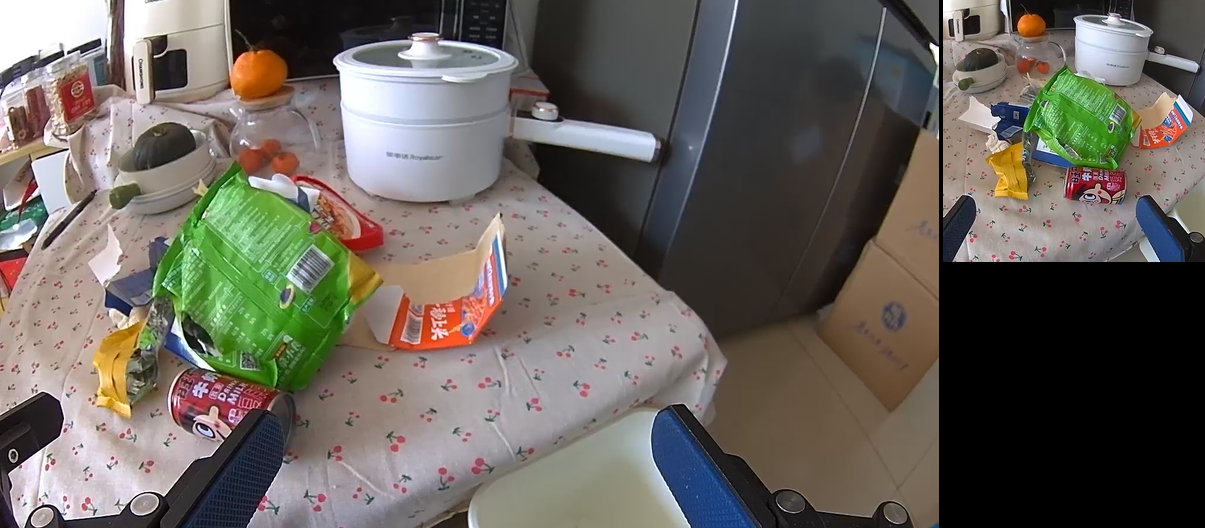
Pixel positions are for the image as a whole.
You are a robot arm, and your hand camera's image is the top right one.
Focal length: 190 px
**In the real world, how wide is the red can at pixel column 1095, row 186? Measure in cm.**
roughly 4.9 centimeters

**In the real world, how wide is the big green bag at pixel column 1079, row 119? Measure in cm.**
roughly 17.2 centimeters

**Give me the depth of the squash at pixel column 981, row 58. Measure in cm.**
roughly 46.6 centimeters

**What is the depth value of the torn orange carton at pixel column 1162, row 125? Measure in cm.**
roughly 37.4 centimeters

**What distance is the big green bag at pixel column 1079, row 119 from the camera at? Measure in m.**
roughly 0.290 meters

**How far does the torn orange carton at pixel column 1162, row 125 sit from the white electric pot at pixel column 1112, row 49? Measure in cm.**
roughly 22.9 centimeters

